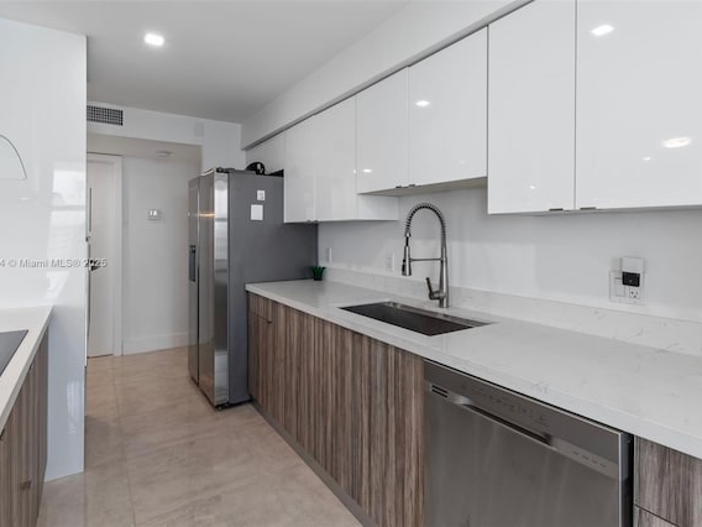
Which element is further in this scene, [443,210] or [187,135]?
[187,135]

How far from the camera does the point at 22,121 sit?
2.19 m

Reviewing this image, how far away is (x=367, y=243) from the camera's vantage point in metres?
2.96

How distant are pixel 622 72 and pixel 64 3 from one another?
2494 millimetres

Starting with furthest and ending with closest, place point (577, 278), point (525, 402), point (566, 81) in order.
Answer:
1. point (577, 278)
2. point (566, 81)
3. point (525, 402)

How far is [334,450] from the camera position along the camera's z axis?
6.72 ft

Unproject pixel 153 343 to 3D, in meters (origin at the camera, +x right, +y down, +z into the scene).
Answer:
(-2.27, 0.92, 4.64)

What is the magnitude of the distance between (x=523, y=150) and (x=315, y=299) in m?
1.39

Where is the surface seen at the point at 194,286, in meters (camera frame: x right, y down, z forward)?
(-1.36, 0.20, 3.52)

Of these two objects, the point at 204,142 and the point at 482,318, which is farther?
the point at 204,142

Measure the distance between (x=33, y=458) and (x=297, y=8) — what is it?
7.78 feet

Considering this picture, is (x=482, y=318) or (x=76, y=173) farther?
(x=76, y=173)

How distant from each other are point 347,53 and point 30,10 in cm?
170

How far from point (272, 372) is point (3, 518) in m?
1.77

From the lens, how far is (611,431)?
0.95m

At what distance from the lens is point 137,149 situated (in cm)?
400

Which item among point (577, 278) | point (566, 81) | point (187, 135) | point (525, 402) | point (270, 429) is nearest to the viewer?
point (525, 402)

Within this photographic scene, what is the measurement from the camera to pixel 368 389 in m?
1.79

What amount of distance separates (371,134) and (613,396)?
5.86ft

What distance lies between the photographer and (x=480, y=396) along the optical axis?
127 centimetres

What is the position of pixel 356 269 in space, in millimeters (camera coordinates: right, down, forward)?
(40, 42, 3072)

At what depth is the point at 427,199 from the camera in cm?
239

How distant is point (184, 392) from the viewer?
343 cm
